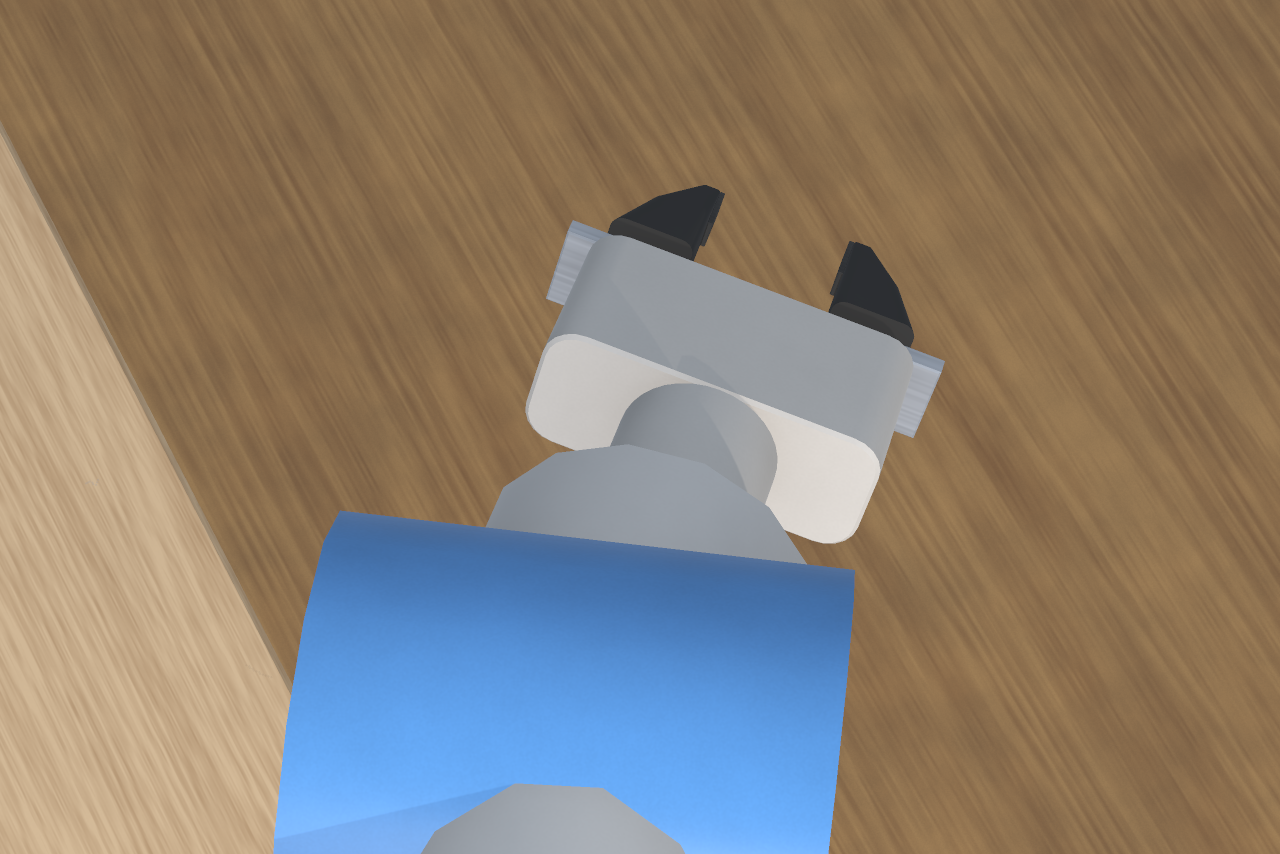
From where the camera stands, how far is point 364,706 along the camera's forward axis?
29.62 inches

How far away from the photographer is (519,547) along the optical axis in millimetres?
788

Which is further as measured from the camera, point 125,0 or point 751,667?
point 125,0

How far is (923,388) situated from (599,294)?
0.091m

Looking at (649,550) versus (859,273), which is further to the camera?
(859,273)

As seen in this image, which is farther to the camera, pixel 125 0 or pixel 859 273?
pixel 125 0

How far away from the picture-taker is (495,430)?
1.945 meters

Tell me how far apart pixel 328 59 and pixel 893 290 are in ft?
3.728

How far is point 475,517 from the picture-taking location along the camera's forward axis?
6.314ft

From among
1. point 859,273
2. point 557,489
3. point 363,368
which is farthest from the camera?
point 363,368

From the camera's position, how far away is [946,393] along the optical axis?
6.419 ft

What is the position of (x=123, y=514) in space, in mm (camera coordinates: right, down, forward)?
(-155, 26, 1070)

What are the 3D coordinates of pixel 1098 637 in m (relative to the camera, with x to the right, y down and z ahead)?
(0.244, 0.112, 1.900)

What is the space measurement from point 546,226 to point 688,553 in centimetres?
121.0

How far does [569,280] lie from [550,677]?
0.203m

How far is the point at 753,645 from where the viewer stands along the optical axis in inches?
29.99

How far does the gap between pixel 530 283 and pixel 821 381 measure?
1090mm

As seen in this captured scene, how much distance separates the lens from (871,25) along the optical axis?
2050mm

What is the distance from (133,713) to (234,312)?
94.3 cm

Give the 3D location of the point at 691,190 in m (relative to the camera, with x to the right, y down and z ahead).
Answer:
(0.014, -0.064, 0.960)

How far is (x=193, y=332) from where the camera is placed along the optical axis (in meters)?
1.968

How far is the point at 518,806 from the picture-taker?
29.32 inches

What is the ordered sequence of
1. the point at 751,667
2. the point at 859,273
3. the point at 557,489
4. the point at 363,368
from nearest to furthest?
the point at 751,667 → the point at 557,489 → the point at 859,273 → the point at 363,368
